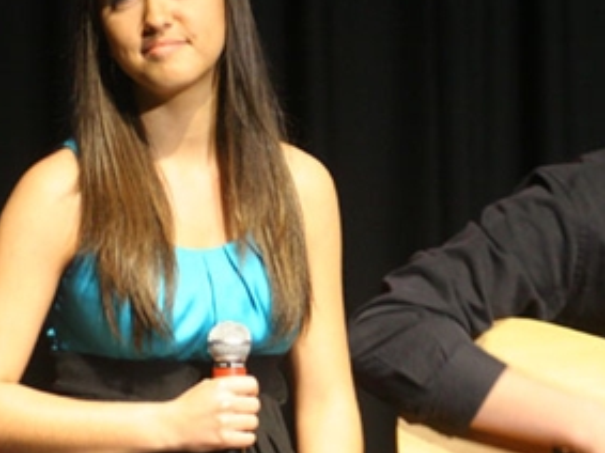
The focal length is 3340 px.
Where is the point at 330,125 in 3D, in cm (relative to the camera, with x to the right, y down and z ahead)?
(7, -27, 901)

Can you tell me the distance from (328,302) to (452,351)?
0.24m

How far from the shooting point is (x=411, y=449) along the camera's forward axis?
5.83 m

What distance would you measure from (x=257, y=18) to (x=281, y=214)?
332 centimetres

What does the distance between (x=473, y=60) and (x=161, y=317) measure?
405 centimetres

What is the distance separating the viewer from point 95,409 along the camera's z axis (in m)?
5.20

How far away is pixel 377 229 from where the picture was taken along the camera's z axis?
9.10 meters

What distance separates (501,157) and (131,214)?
4059 mm

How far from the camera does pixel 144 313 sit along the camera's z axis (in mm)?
5225

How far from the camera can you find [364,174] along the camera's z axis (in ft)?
29.7

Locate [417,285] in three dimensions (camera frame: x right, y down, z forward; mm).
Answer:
(206, 105, 5981)

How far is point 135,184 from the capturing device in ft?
17.7

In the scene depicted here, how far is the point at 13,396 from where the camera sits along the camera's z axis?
518cm

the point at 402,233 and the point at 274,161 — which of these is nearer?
the point at 274,161

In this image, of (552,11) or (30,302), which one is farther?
(552,11)

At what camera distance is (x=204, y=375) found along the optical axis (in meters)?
5.49

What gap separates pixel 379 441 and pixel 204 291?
3838 mm

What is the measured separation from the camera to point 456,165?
9139mm

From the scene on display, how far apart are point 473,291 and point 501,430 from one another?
298 mm

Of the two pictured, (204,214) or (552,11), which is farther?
(552,11)

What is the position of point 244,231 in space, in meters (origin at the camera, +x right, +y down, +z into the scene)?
(-0.09, 0.01, 5.50)
